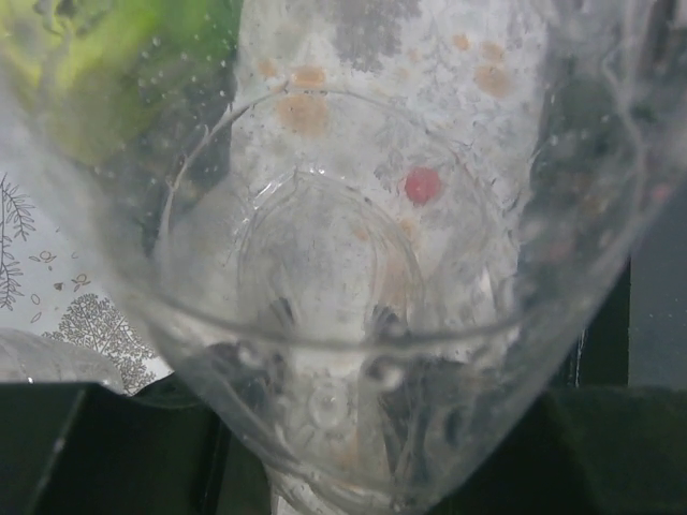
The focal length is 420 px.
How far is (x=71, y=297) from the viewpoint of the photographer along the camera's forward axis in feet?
0.92

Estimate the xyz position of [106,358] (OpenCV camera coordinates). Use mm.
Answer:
(-149, 64, 273)

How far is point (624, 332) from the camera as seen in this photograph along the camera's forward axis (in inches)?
15.64

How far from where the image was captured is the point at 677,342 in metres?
0.41

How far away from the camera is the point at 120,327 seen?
28.3 cm

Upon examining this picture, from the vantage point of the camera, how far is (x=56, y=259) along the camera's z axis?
0.28 m

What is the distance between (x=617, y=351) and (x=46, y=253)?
0.48 meters

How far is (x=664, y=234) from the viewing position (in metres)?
0.45

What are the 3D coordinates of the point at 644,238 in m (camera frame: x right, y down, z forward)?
(0.328, -0.024, 0.442)

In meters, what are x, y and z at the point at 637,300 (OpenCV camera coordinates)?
(0.300, 0.039, 0.413)

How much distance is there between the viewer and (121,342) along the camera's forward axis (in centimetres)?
28.1

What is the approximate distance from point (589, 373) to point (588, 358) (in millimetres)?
13

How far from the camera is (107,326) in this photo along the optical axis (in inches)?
11.08

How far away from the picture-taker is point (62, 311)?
277 millimetres
